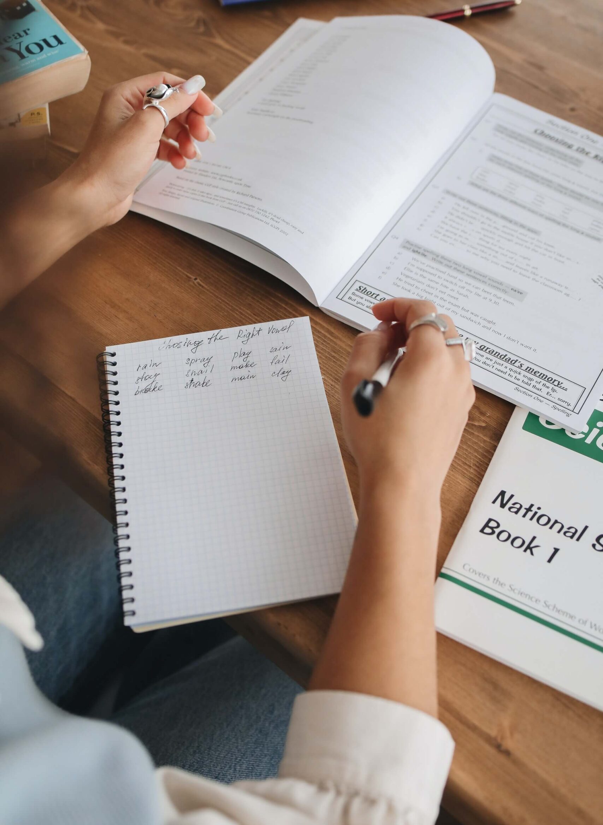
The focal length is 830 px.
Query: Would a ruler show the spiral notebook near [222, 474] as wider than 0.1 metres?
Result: Yep
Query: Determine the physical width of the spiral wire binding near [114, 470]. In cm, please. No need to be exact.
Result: 1 centimetre
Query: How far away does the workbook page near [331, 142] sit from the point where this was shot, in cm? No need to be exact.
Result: 68 centimetres
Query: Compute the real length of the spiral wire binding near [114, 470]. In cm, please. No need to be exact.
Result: 17 centimetres
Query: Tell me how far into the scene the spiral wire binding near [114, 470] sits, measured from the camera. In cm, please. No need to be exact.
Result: 54 centimetres
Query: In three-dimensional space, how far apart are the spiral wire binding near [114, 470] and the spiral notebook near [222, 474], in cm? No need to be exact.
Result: 7 centimetres
